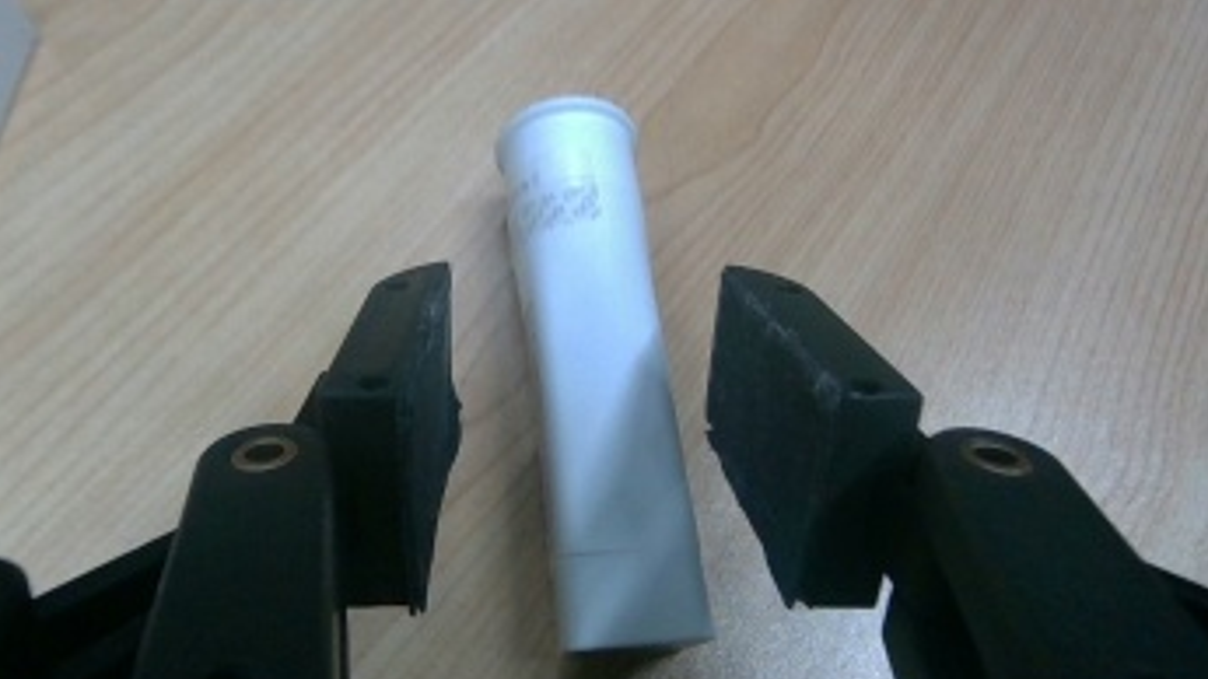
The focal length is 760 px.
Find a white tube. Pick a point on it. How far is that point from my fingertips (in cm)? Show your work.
Where the fingertips would meet: at (579, 355), depth ≈ 11.4 cm
White tube: at (596, 393), depth ≈ 10.3 cm
Forward = object depth - fingertip depth = 10.3 - 11.4 = -1.1 cm
Right of the fingertips ≈ 0.2 cm
Down from the fingertips ≈ 0.5 cm
Total distance = sqrt(forward^2 + right^2 + down^2) = sqrt((-1.1)^2 + 0.2^2 + 0.5^2) = 1.2 cm
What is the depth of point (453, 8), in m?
0.186
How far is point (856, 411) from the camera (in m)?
0.070
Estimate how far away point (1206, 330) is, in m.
0.138
